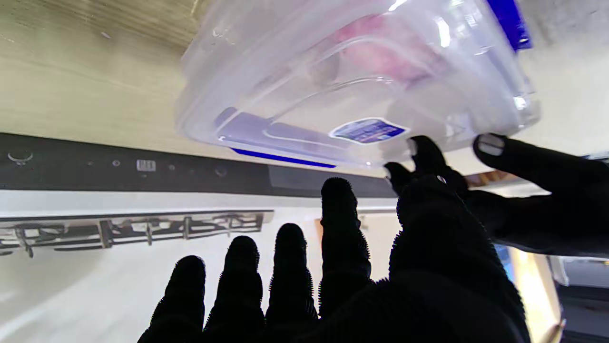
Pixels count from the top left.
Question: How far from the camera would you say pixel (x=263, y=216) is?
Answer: 51.4 cm

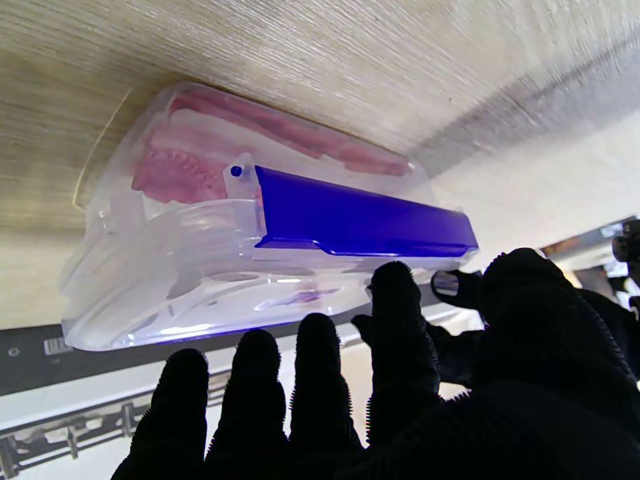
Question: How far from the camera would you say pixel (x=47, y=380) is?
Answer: 39.3 cm

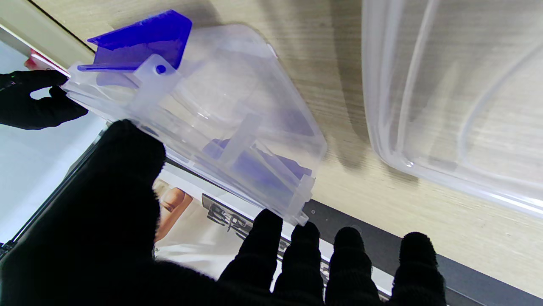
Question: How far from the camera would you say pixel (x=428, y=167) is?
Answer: 12.9 cm

